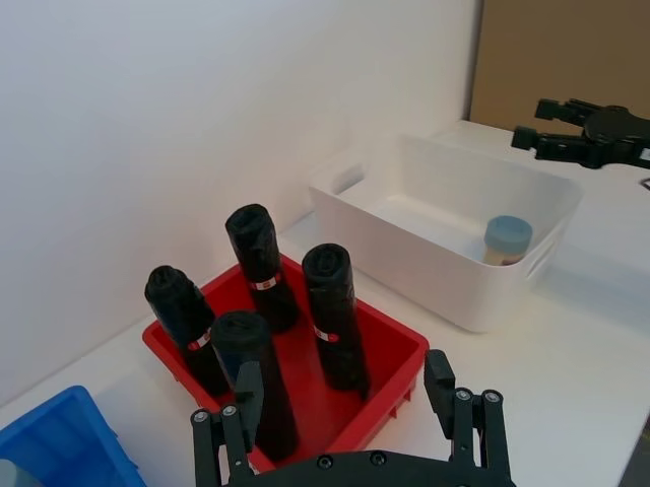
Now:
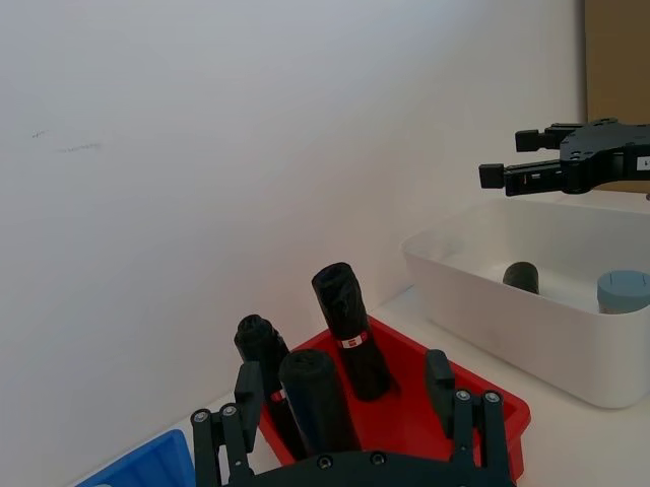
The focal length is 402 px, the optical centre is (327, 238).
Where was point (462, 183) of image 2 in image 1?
[366, 111]
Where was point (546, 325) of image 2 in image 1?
[443, 269]
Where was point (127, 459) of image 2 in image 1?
[18, 423]
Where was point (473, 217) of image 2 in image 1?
[376, 150]
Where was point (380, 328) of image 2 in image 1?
[289, 265]
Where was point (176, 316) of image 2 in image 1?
[56, 257]
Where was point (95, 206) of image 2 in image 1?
out of view
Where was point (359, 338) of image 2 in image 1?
[273, 280]
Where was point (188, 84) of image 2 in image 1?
out of view
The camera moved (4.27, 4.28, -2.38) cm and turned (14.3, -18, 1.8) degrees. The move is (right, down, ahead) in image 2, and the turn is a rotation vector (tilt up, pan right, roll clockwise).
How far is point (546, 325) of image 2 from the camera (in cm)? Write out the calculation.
In image 1: (443, 269)
Lens distortion: small
Corrected for the turn = (443, 269) rotated by (-14.3, 18, -1.8) degrees = (615, 383)
Parallax in x = 615 − 546 = 69 px
Pixels from centre = 615 − 327 = 288 px
Depth = (focal length × move right − pixels from centre × move ahead) / parallax = (402 × 4.27 − 288 × (-2.38)) / 69 = (1716.54 − (-685.44)) / 69 = 2401.98 / 69 = 34.8 cm
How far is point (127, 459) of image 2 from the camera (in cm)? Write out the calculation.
In image 1: (18, 423)
Lens distortion: small
Corrected for the turn = (18, 423) rotated by (-14.3, 18, -1.8) degrees = (163, 523)
Parallax in y = 523 − 459 = 64 px
Pixels from centre = 523 − 238 = 285 px
Depth = (focal length × move down − pixels from centre × move ahead) / parallax = (402 × 4.28 − 285 × (-2.38)) / 64 = (1720.56 − (-678.3)) / 64 = 2398.86 / 64 = 37.5 cm
